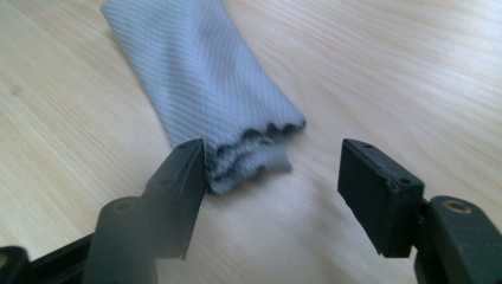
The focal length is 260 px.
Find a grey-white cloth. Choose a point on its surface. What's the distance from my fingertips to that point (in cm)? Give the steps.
Where the fingertips would meet: at (270, 161), depth ≈ 11.2 cm
Grey-white cloth: at (220, 103), depth ≈ 11.2 cm
Ahead = object depth - fingertip depth = 11.2 - 11.2 = 0.0 cm
Right of the fingertips ≈ -2.2 cm
Down from the fingertips ≈ -2.5 cm
Straight-line distance = √(ahead² + right² + down²) = √(0.0² + (-2.2)² + (-2.5)²) = 3.3 cm
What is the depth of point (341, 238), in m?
0.110
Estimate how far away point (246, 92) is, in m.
0.123
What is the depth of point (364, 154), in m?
0.083
